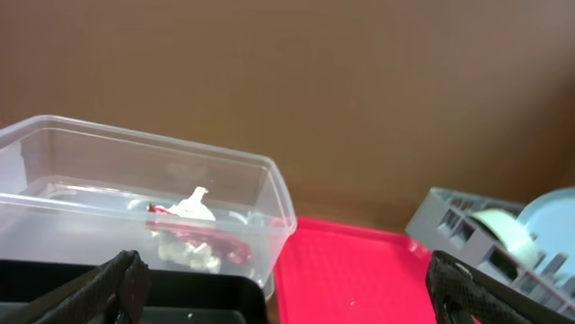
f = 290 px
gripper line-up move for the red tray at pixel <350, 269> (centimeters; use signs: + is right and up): 9.2, -25.7
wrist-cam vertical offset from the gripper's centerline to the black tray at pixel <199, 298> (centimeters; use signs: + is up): -18.2
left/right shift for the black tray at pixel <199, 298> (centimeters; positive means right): -9.1
